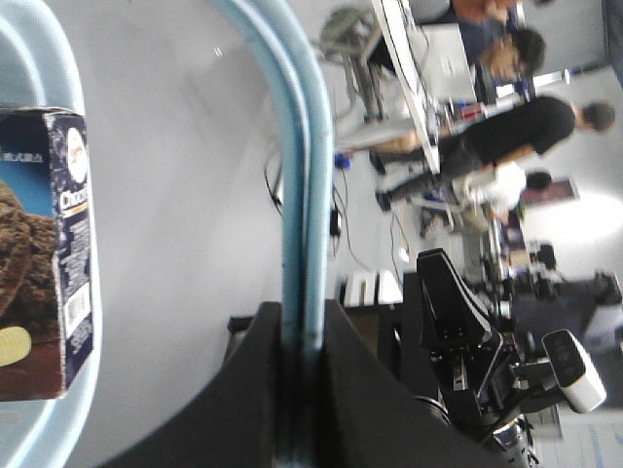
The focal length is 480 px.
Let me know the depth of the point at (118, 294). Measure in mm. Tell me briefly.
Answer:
In this image, the depth of the point at (118, 294) is roughly 1275 millimetres.
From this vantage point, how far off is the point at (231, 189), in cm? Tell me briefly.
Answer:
Measured from the camera, the point at (231, 189) is 185 centimetres away.
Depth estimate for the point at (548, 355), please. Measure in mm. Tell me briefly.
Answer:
The camera sees the point at (548, 355) at a depth of 347 millimetres.
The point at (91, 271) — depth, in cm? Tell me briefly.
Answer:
From the lens, the point at (91, 271) is about 23 centimetres away.
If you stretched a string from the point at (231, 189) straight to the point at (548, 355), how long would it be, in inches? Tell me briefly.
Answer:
The point at (231, 189) and the point at (548, 355) sit about 62 inches from each other.
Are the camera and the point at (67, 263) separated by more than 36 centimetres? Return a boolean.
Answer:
False
